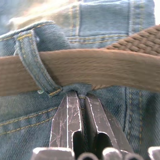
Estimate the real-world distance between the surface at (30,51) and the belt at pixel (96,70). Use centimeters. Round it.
5 cm
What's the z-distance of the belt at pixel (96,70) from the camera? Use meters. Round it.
0.09 m
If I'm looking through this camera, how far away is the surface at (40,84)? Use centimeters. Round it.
10 cm
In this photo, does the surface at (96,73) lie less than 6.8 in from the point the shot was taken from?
Yes
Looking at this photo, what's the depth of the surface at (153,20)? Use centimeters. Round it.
12 cm
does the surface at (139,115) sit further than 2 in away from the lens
Yes
